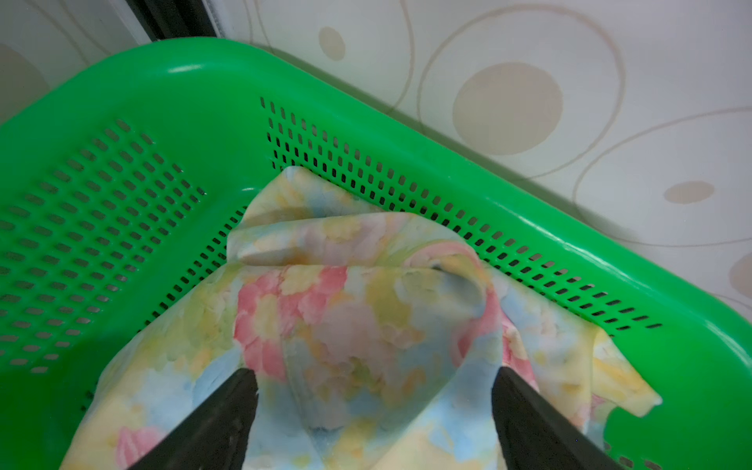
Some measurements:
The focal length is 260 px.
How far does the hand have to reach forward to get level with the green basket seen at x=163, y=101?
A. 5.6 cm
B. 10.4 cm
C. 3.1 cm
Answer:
B
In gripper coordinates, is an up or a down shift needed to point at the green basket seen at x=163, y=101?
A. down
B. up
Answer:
B
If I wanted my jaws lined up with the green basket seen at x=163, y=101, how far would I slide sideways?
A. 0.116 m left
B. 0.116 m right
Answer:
A
